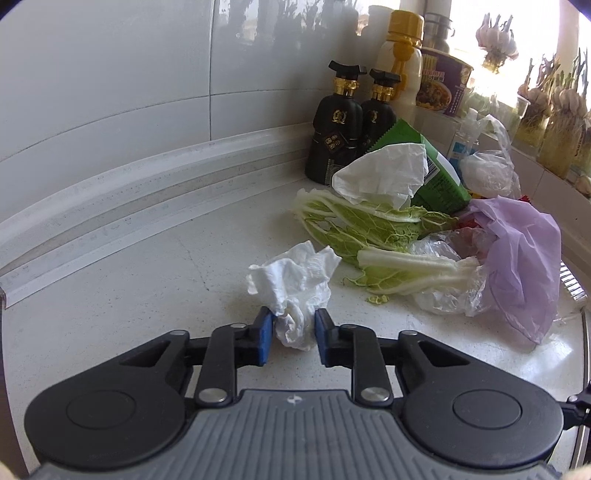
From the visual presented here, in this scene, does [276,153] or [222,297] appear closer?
[222,297]

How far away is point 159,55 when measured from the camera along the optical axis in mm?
149

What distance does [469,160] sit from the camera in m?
0.244

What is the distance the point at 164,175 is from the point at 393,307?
202 mm

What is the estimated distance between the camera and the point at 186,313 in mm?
153

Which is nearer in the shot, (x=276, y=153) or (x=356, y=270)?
(x=356, y=270)

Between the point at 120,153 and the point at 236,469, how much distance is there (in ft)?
0.723

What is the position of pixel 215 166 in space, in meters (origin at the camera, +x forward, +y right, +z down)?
(0.231, -0.075, -0.075)

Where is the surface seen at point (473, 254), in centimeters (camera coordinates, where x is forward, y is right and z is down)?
(18.5, 14.1, 0.4)

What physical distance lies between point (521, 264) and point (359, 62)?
31.2 cm

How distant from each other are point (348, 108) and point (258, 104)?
3.60 inches

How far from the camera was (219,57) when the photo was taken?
0.601 ft

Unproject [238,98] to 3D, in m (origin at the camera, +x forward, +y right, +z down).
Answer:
(0.219, -0.055, -0.140)

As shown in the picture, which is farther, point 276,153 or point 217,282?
point 276,153

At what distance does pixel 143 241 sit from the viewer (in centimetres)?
19.8

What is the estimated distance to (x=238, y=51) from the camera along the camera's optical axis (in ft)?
0.625

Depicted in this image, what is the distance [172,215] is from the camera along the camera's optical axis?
0.219 metres

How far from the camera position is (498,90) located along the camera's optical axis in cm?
26.2

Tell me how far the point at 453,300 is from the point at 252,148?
0.220 m

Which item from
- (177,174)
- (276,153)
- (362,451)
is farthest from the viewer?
(276,153)

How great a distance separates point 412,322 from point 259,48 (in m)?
0.264

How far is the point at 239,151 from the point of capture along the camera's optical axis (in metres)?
0.241

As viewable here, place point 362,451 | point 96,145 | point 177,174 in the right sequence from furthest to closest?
point 177,174
point 96,145
point 362,451
